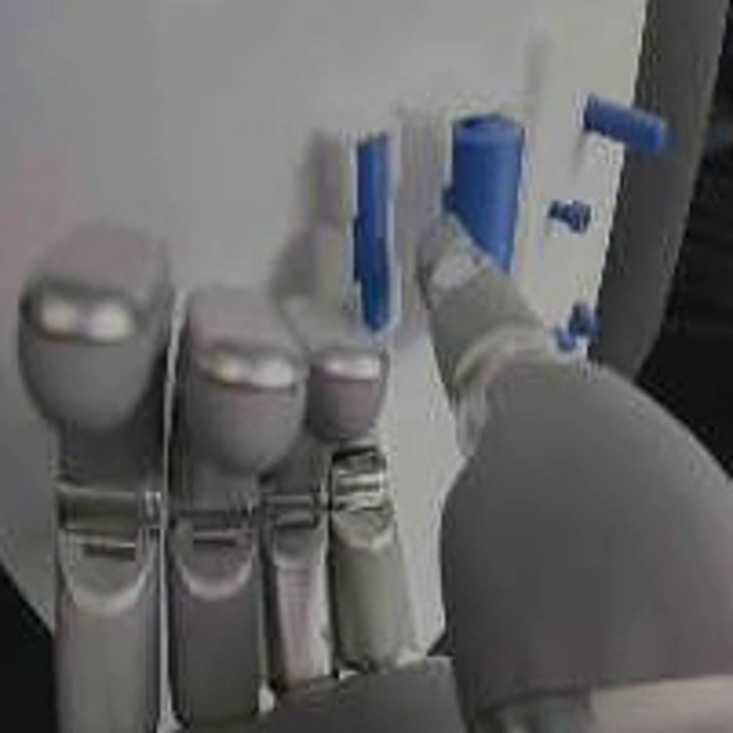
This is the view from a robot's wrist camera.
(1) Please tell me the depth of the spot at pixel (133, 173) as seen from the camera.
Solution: 102 millimeters
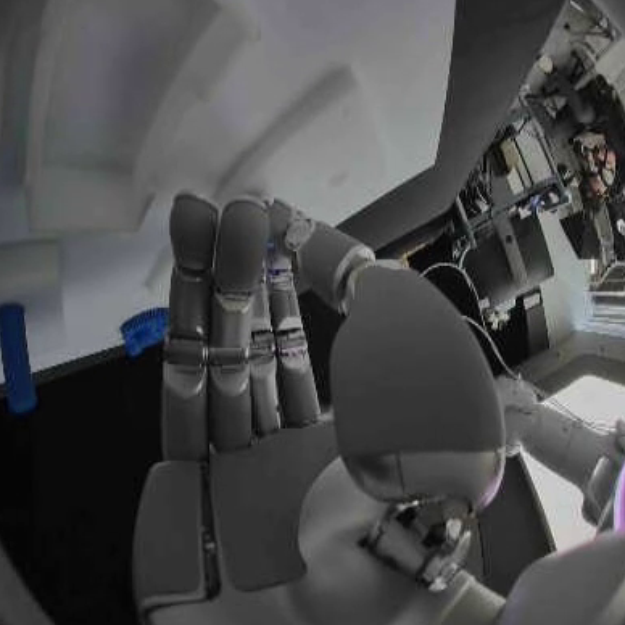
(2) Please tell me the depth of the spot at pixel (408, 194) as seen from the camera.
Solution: 246 millimeters
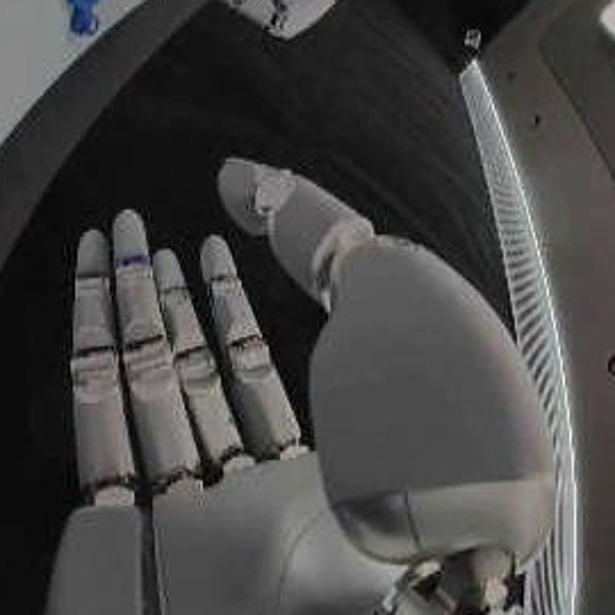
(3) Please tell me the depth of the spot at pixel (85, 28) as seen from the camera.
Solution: 174 millimeters
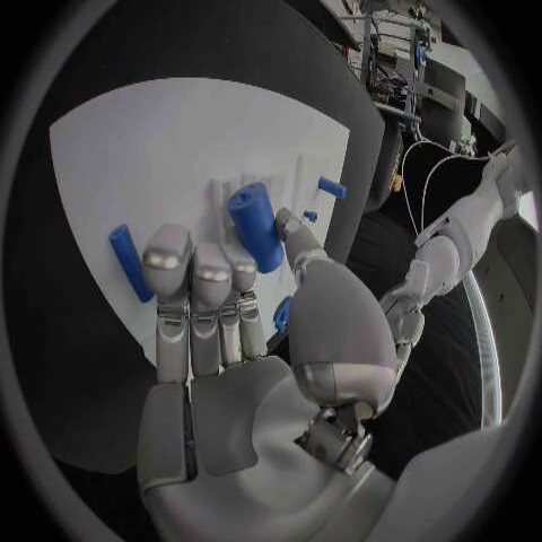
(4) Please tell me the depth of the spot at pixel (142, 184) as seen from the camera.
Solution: 75 millimeters
